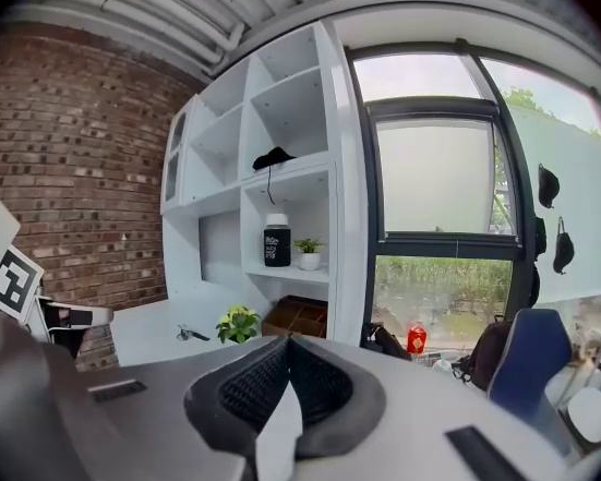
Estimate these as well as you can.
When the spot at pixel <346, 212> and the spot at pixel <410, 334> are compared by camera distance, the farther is the spot at pixel <410, 334>.
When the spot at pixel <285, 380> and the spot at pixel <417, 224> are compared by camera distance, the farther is the spot at pixel <417, 224>.
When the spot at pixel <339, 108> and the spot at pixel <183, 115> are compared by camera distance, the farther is the spot at pixel <183, 115>.
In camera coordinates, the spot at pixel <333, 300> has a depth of three hundred thirty-one millimetres.
